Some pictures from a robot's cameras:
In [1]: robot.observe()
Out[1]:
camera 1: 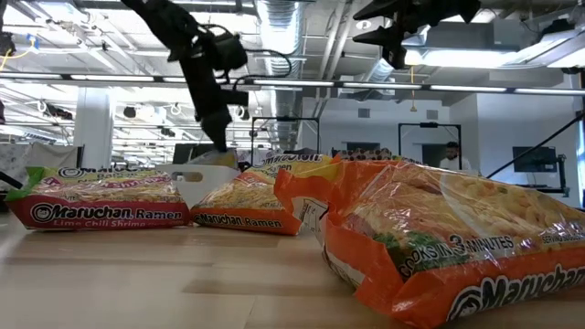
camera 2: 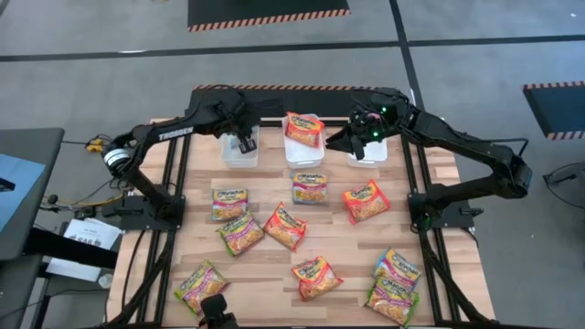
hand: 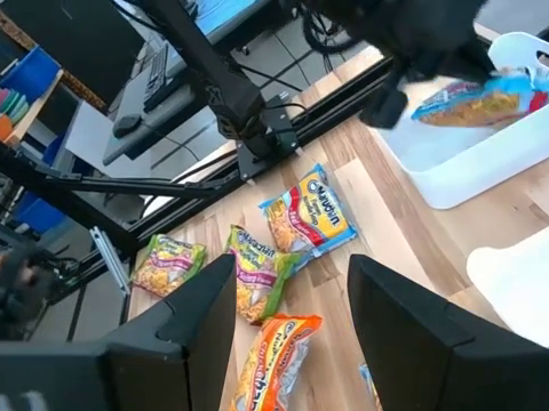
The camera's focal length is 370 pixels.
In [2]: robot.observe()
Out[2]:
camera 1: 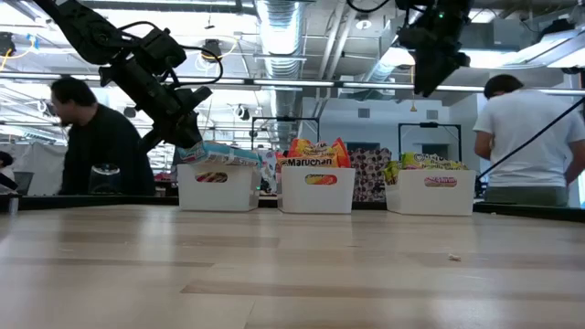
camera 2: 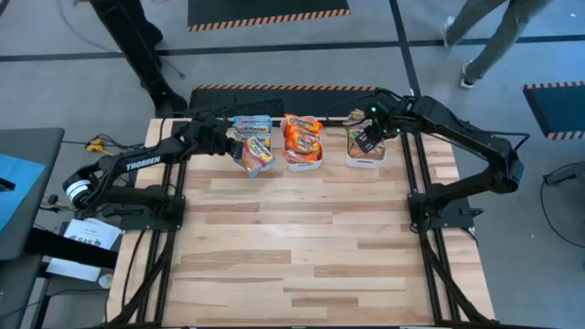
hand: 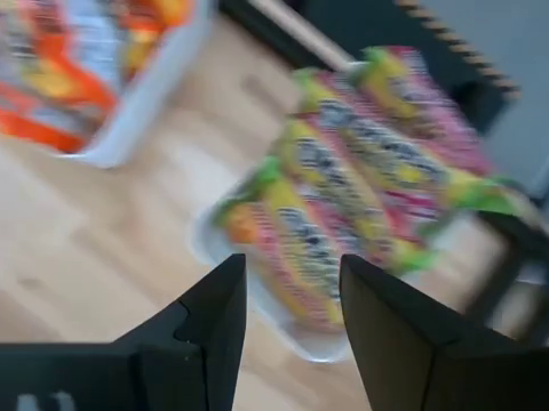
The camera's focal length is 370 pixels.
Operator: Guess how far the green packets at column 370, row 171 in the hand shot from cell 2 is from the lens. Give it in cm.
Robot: About 25.8 cm from the camera.
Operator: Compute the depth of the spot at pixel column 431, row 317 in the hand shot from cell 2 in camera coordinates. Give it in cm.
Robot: I'd say 6.9 cm.
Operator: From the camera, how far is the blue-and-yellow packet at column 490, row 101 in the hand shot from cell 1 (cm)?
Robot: 41.4 cm or so.
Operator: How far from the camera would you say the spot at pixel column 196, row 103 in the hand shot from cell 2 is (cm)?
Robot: Approximately 34.3 cm.
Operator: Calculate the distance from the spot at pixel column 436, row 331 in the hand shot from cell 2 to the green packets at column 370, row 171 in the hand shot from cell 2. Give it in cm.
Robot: They're about 20.4 cm apart.
